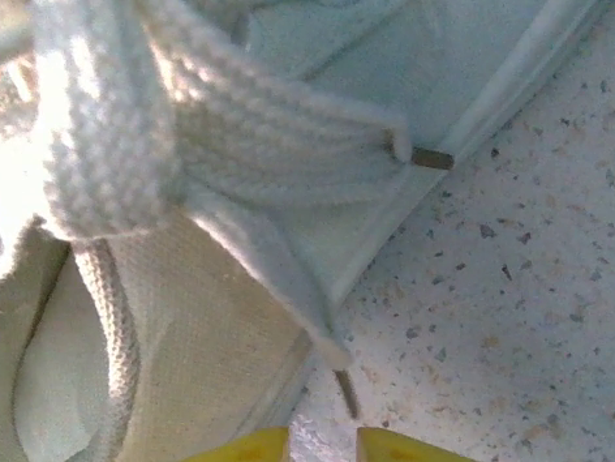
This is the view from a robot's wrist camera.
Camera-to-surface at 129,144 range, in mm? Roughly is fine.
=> 54 mm
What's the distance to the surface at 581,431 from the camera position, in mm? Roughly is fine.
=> 128 mm
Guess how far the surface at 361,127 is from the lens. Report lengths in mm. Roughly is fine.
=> 78 mm
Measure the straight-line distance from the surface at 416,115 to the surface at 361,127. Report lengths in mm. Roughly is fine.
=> 21 mm
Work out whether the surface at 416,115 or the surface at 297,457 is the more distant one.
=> the surface at 297,457
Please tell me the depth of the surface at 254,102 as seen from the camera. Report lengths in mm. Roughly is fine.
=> 63 mm
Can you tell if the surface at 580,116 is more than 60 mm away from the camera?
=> yes
